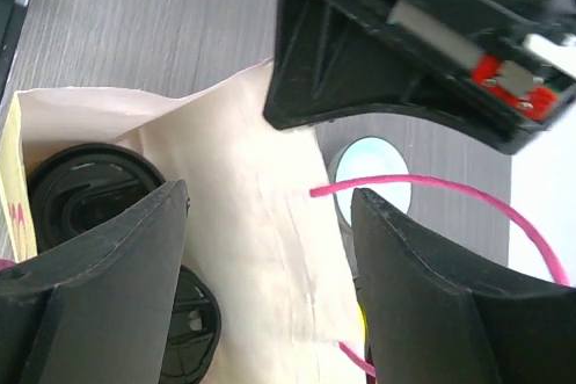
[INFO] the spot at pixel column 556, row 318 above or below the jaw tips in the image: below
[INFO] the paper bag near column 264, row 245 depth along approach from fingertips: 3.6 centimetres
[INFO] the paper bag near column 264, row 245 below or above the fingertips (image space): below
